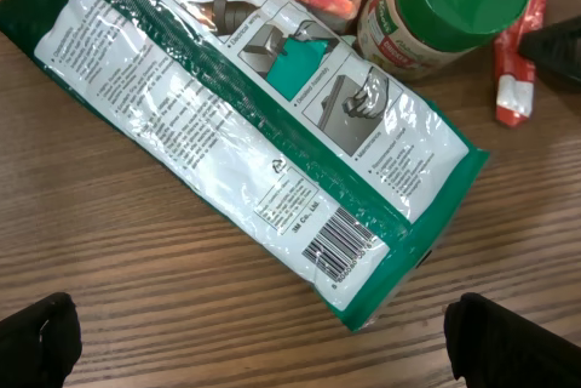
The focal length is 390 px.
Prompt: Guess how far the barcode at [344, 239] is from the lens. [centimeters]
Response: 23.2 centimeters

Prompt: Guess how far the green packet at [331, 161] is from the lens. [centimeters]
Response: 22.5 centimeters

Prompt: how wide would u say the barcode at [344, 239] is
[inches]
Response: 1.4 inches

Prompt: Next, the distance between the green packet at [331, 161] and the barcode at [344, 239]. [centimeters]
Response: 4.7 centimeters

